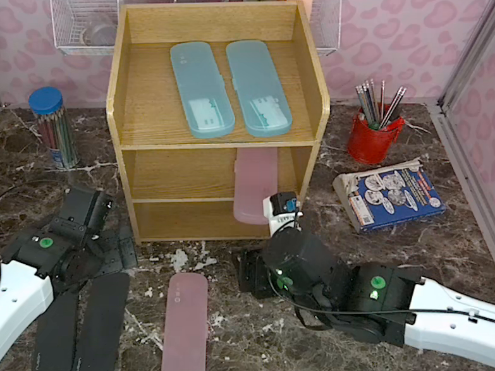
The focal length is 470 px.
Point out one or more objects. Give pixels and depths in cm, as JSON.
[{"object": "inner black pencil case", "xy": [102, 321], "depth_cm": 86.8}, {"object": "blue white booklet", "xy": [376, 198], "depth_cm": 101.9}, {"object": "red pencil cup", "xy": [372, 133], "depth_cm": 105.2}, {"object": "wooden three-tier shelf", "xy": [190, 87], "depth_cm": 79.9}, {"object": "blue-capped pencil tube", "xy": [47, 104], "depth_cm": 96.6}]
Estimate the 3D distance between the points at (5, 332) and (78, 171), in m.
0.642
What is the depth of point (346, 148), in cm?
114.0
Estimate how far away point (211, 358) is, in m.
0.837
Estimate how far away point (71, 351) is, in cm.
82.4
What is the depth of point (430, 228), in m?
1.002
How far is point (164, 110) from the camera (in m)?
0.782
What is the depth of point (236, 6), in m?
0.837
